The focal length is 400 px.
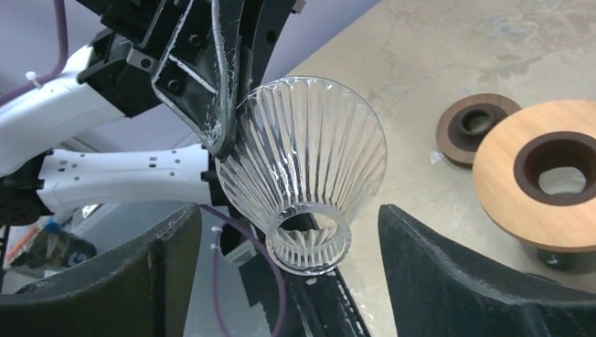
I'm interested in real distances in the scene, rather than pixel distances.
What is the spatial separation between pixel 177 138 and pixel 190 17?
61.8 cm

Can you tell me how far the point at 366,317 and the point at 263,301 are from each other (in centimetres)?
14.3

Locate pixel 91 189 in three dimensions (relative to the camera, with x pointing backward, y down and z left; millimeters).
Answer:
(-462, 25, 242)

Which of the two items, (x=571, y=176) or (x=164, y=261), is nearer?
(x=164, y=261)

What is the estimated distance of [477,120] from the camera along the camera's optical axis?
487 millimetres

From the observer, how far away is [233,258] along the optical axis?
23.20 inches

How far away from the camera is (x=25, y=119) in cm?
36.8

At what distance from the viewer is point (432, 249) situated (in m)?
0.10

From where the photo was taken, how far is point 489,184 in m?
0.31

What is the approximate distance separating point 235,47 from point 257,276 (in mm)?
402

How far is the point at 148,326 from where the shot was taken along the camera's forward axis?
0.10 m

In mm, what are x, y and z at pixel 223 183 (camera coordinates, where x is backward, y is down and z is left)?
(-206, 8, 39)

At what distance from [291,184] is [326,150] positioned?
2.5cm

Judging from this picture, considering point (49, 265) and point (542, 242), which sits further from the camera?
point (49, 265)

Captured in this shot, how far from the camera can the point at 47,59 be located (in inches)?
25.04

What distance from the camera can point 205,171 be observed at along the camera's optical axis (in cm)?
47.6

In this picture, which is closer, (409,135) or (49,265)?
(409,135)

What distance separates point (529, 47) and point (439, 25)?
0.14m

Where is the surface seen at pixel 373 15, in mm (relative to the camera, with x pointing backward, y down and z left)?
(-702, -269, -133)

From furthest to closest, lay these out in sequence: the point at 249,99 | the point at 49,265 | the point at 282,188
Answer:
the point at 49,265 > the point at 249,99 > the point at 282,188

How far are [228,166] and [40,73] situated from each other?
2.013 feet

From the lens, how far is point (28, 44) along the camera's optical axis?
61.3 centimetres

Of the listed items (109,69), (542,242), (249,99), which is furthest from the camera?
(109,69)
